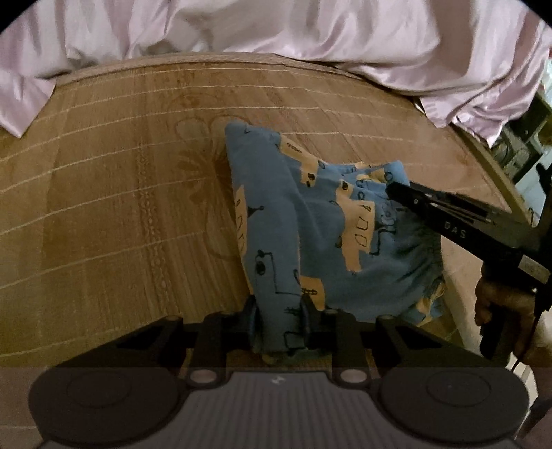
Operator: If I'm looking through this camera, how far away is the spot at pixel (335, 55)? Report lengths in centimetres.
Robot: 44.5 centimetres
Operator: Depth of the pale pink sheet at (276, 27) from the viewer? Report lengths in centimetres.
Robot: 38.7 centimetres
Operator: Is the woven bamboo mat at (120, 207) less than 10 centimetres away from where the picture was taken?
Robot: nope
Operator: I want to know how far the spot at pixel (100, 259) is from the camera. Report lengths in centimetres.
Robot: 16.5 centimetres
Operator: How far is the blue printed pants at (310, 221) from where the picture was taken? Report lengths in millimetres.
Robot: 182 millimetres
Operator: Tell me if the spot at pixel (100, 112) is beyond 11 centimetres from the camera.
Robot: yep
